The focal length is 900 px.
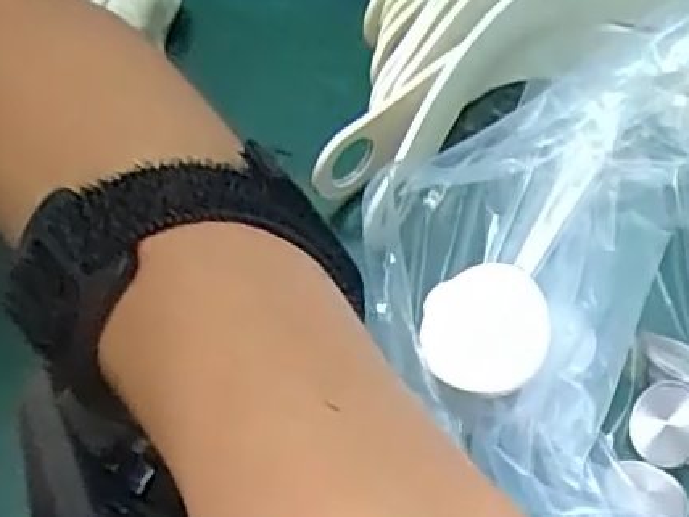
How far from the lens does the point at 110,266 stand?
173mm

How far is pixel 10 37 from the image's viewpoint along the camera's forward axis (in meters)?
0.237

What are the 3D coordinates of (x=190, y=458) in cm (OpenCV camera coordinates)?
(-2.2, 3.0, 13.7)

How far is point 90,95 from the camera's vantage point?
226 millimetres

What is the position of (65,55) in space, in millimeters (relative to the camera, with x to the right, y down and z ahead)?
(-64, -48, 233)

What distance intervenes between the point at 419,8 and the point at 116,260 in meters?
0.198

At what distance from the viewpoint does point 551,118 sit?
10.61 inches

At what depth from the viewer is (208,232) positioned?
175 millimetres

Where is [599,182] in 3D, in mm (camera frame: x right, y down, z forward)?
(83, -25, 285)

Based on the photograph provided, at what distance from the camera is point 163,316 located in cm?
16.6

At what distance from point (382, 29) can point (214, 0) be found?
0.089 metres

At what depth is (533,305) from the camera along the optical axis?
23.5 cm

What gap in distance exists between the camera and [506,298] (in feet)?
0.788

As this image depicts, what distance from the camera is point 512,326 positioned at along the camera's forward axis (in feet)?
0.778
